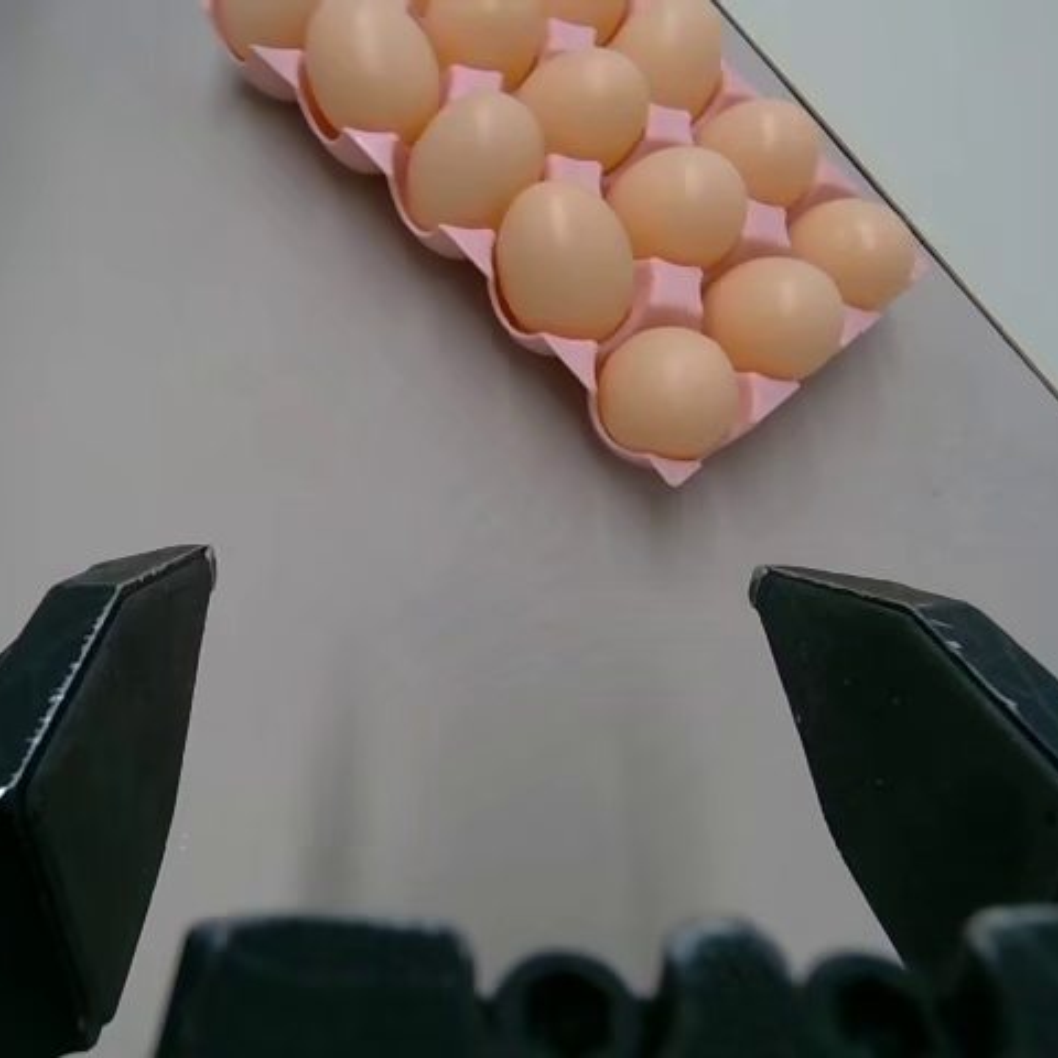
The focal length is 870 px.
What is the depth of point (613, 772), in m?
0.224
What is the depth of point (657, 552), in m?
0.254
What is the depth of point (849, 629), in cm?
8.3
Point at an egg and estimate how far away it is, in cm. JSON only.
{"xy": [563, 243], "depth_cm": 24.2}
